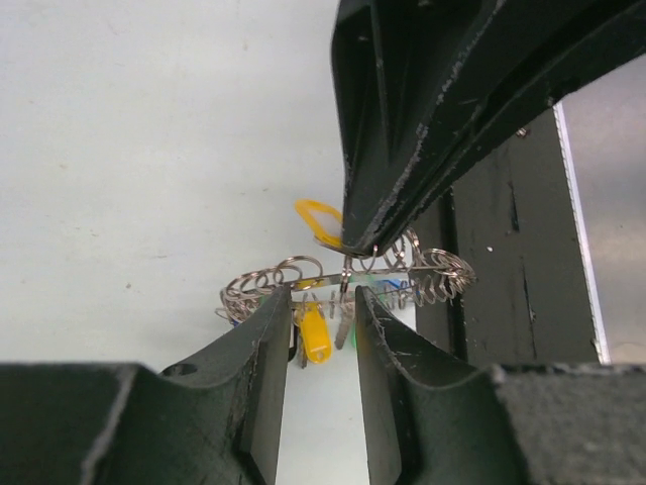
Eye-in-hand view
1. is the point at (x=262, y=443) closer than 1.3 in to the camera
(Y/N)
N
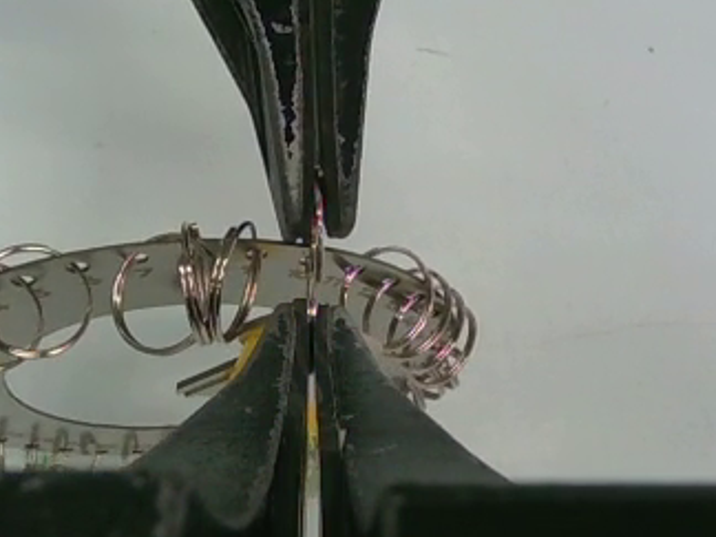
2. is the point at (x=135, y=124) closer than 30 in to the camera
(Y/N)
Y
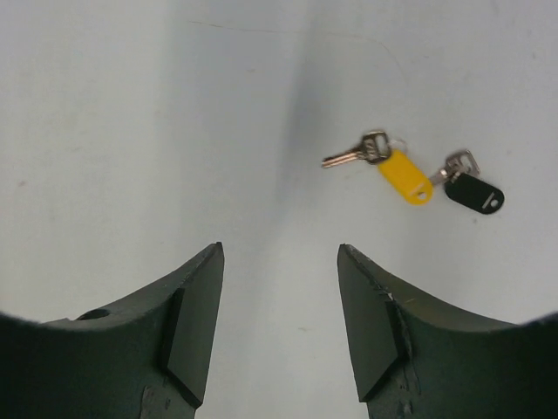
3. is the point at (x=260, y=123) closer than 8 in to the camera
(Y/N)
N
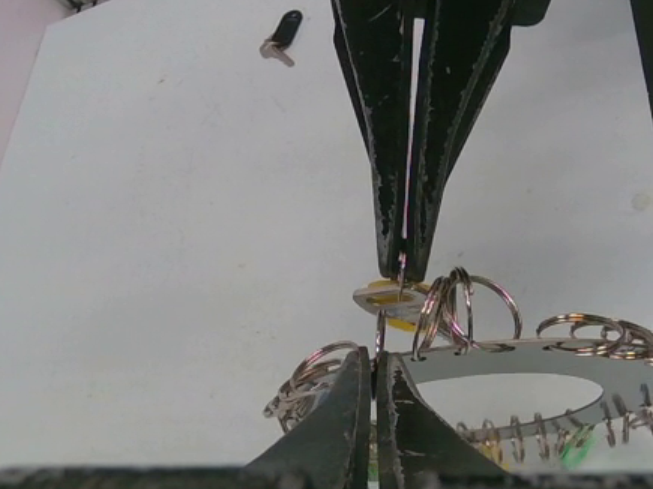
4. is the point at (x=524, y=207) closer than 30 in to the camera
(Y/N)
Y
